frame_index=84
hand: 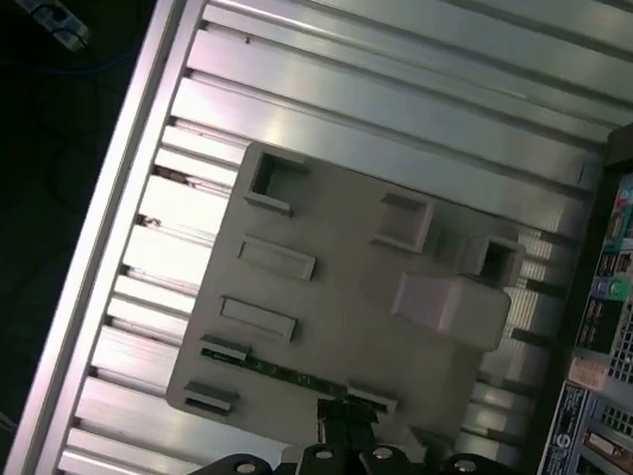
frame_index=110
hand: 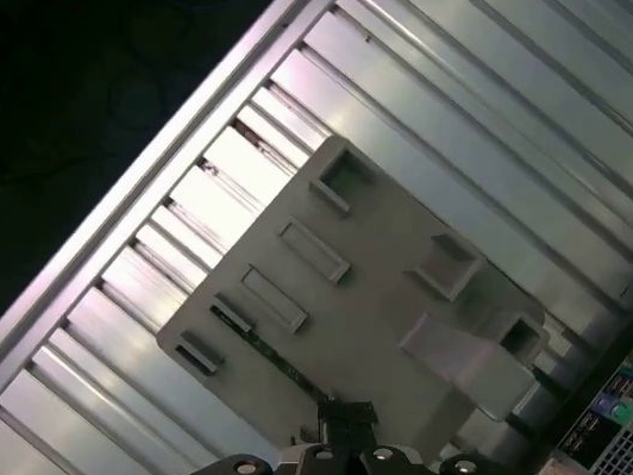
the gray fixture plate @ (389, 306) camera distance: 0.351 m
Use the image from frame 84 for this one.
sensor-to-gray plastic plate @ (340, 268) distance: 0.350 m
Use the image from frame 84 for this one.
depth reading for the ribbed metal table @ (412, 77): 0.367 m
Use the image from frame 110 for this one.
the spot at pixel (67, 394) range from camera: 0.351 m
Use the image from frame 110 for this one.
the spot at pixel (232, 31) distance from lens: 1.171 m
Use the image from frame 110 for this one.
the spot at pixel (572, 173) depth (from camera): 0.369 m
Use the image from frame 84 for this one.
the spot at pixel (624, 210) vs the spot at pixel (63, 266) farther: the spot at pixel (63, 266)
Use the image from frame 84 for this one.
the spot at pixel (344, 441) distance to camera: 0.137 m
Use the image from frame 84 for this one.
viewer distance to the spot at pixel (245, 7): 0.367 m
